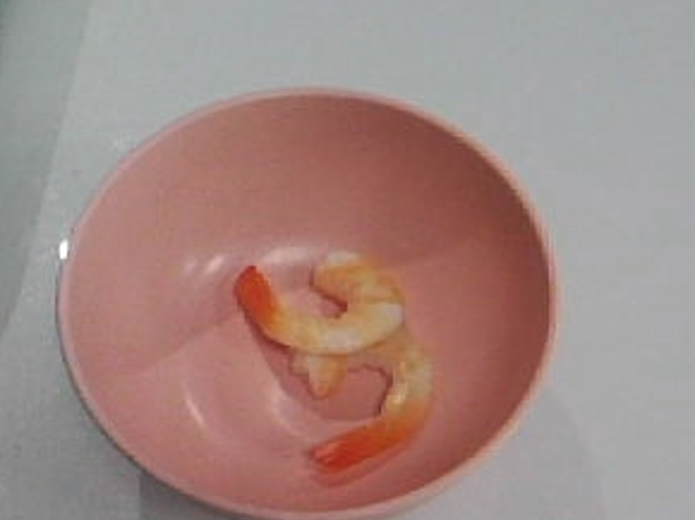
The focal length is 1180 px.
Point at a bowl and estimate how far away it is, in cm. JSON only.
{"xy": [274, 180], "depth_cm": 36.1}
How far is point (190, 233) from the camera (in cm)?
35.9
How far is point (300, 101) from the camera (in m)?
0.348
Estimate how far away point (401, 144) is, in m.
0.350
